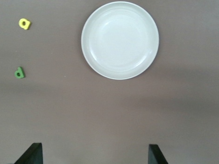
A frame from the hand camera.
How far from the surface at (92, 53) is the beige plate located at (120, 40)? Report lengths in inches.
3.2 inches

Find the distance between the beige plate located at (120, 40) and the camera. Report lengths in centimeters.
48.1 centimeters

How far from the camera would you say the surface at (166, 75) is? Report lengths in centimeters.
51.2 centimeters

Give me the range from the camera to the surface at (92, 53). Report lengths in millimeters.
488 millimeters

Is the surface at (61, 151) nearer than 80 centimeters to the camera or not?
yes

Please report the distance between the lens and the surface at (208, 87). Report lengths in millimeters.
518 millimeters

